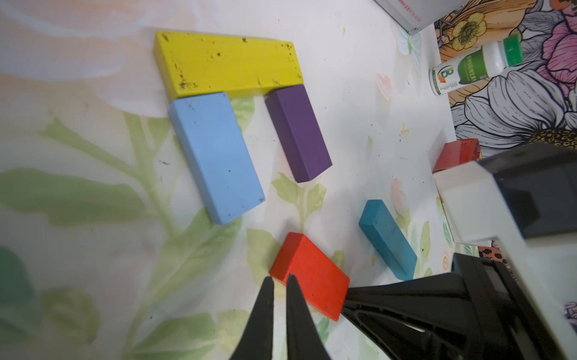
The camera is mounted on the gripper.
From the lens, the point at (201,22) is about 12.2 cm away.
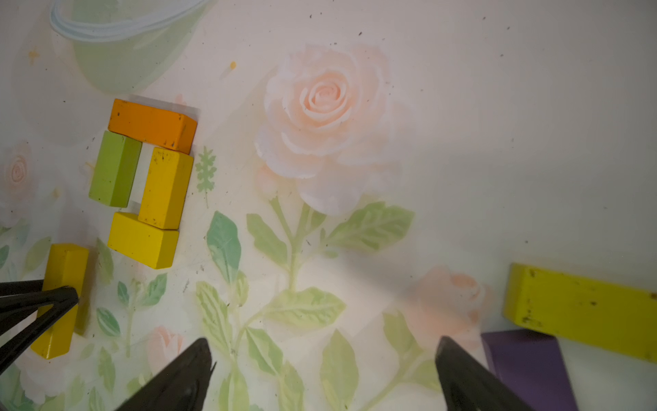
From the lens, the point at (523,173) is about 12.9 cm away.
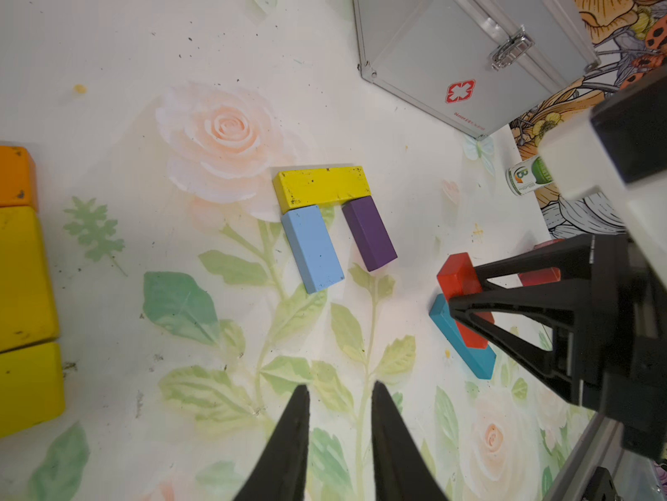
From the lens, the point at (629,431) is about 13.2 cm away.
